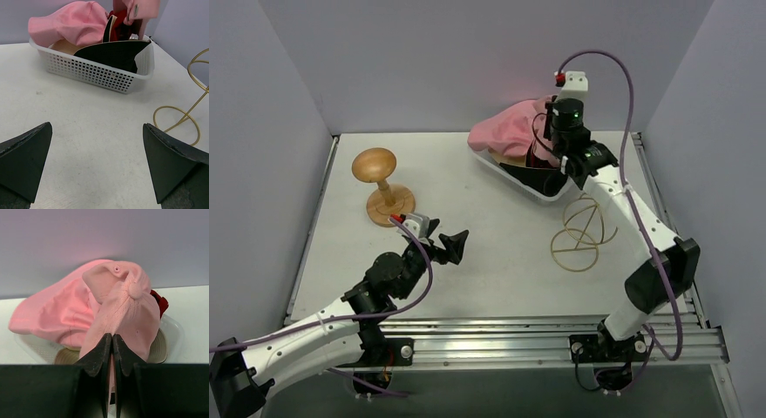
<question>From this vantage point, how far off is the pink cap at (126,318)?
(1) 64.8 centimetres
(2) 132.3 centimetres
(3) 15.6 centimetres
(4) 31.8 centimetres</question>
<answer>3</answer>
<question>Who's farther from the camera here, point (0,228) or point (11,341)?
(1) point (11,341)
(2) point (0,228)</question>
<answer>1</answer>
<question>Point (154,216) and point (152,261): which of them is farther from the lens?
(1) point (152,261)
(2) point (154,216)</question>
<answer>1</answer>
